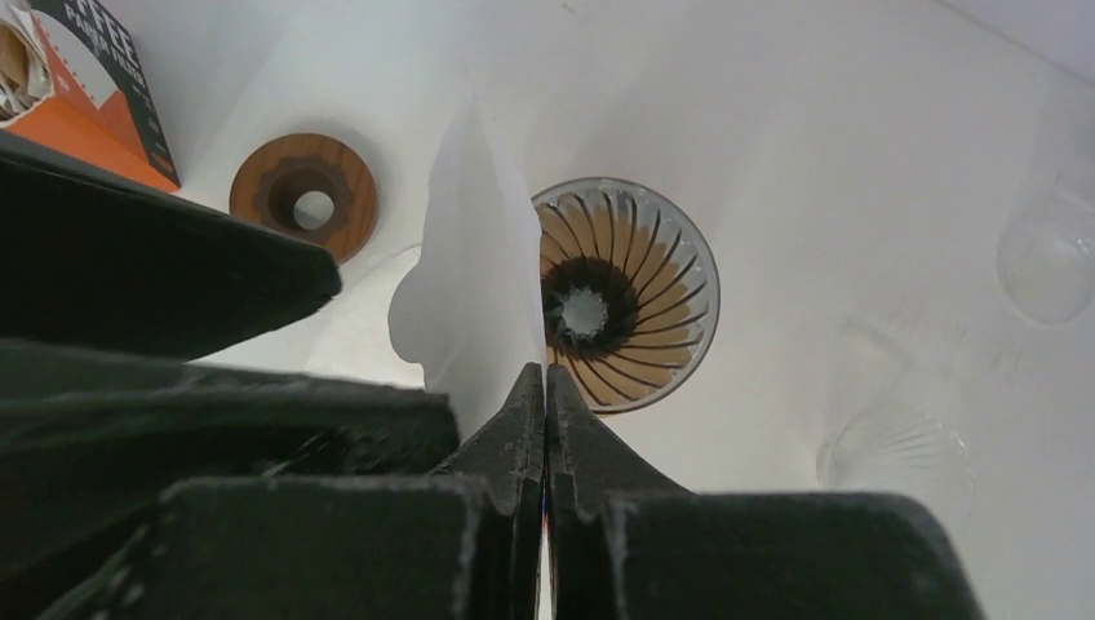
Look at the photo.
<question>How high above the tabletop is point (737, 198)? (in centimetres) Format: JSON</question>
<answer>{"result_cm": 0.0}</answer>
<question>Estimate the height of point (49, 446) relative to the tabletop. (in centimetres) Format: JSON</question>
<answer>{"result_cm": 35.4}</answer>
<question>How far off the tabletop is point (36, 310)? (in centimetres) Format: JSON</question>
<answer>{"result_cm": 30.7}</answer>
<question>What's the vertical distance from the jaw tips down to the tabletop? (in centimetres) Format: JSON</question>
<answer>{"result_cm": 26.3}</answer>
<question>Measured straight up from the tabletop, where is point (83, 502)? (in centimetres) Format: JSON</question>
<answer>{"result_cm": 34.8}</answer>
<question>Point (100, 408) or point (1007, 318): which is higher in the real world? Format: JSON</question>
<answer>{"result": "point (100, 408)"}</answer>
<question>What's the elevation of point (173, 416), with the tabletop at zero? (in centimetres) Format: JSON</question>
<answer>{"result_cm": 34.9}</answer>
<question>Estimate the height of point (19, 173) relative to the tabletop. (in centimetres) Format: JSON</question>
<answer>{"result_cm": 32.0}</answer>
